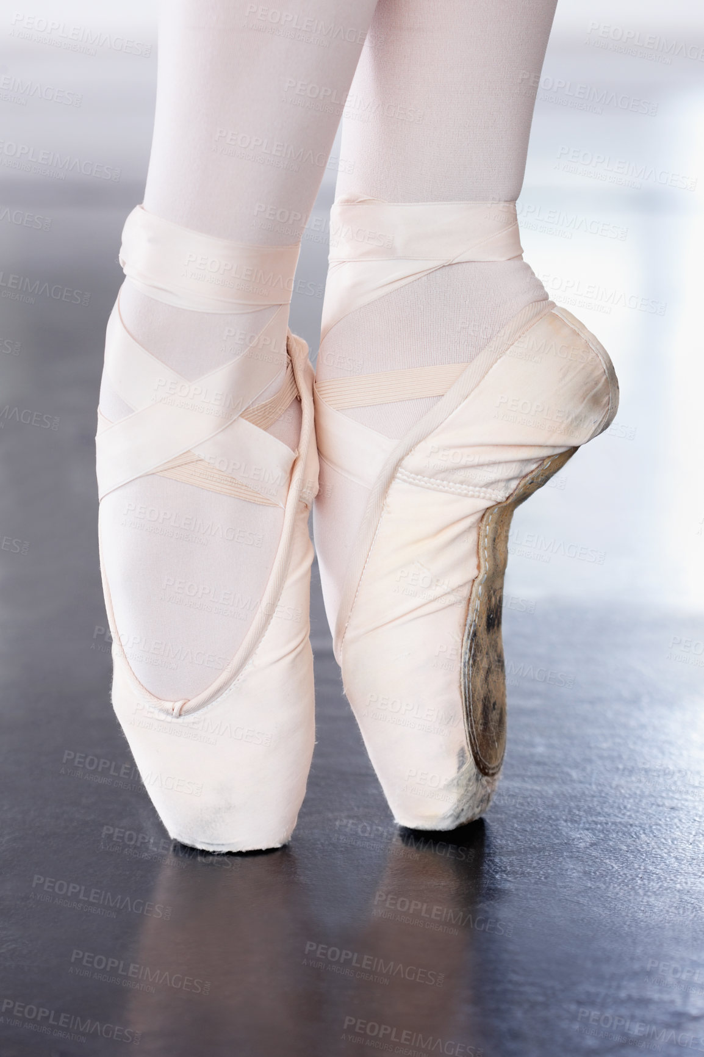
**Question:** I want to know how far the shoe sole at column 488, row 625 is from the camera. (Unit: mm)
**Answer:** 770

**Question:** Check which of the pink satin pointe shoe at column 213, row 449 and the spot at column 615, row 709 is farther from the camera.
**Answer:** spot at column 615, row 709

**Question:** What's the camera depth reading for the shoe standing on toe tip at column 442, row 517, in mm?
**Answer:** 746

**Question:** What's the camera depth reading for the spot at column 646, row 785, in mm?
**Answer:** 781

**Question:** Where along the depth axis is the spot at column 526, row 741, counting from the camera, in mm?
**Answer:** 834

